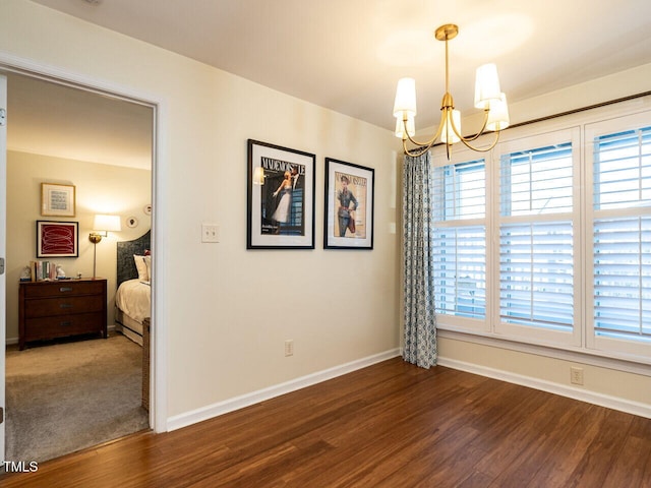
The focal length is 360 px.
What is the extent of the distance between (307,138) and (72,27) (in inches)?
65.9

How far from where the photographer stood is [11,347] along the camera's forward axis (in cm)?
427

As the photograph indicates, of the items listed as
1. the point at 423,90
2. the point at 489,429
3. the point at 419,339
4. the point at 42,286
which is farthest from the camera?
the point at 42,286

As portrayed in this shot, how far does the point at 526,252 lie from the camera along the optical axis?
2.98m

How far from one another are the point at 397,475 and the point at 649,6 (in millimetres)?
2739

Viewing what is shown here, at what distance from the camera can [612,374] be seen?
2.62 m

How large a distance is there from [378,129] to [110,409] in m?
3.37

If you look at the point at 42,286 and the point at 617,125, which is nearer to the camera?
the point at 617,125

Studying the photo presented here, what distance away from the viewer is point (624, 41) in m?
2.17

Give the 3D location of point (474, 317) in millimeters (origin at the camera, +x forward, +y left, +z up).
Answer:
(3340, -1391, -689)

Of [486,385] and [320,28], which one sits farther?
[486,385]

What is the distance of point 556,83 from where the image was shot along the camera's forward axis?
274 centimetres

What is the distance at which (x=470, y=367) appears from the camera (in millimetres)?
3395

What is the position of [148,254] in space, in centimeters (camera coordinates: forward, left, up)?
(564, 280, -17)

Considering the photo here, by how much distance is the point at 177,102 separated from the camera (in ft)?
7.59

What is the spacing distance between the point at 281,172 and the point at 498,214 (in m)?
1.93

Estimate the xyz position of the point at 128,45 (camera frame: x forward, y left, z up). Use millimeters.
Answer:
(2121, 1167, 1179)

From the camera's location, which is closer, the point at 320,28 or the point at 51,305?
the point at 320,28

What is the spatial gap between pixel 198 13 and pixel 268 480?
2443 mm

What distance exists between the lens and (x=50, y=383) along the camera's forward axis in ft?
10.1

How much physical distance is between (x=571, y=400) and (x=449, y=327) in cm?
109

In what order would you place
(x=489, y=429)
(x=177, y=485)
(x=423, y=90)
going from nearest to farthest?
(x=177, y=485) < (x=489, y=429) < (x=423, y=90)

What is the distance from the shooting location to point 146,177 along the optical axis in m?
5.68
